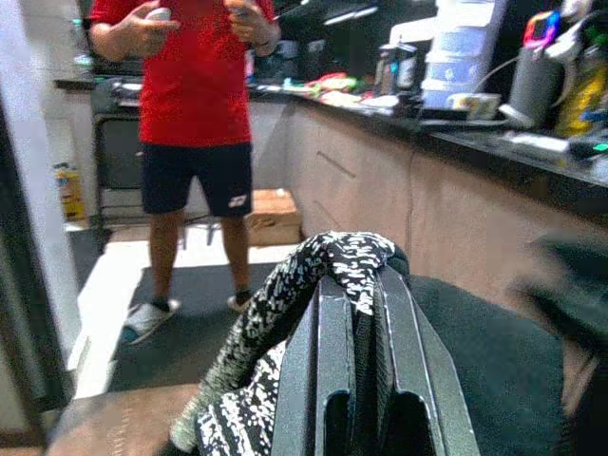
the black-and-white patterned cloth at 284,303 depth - 109 millimeters
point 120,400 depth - 1032 millimeters
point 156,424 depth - 985 millimeters
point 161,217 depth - 1184 millimeters
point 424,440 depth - 63 millimeters
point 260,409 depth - 81 millimeters
